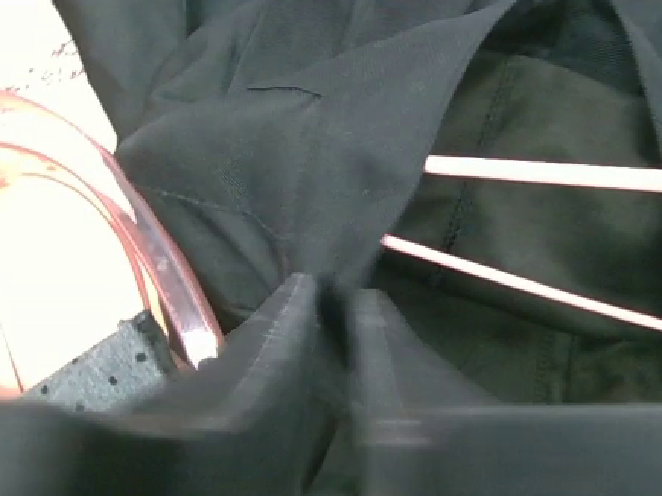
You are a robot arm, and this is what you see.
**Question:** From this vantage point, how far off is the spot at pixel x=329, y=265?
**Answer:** 149 millimetres

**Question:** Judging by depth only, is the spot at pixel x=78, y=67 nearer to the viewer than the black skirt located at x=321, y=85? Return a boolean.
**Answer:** false

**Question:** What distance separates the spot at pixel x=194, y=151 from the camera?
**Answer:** 187 millimetres

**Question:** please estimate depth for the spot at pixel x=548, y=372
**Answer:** 265 millimetres

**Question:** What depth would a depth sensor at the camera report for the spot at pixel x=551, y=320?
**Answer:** 250 millimetres

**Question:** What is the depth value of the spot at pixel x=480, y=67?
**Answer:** 210 millimetres

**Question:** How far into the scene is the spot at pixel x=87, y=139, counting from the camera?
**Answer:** 227 millimetres

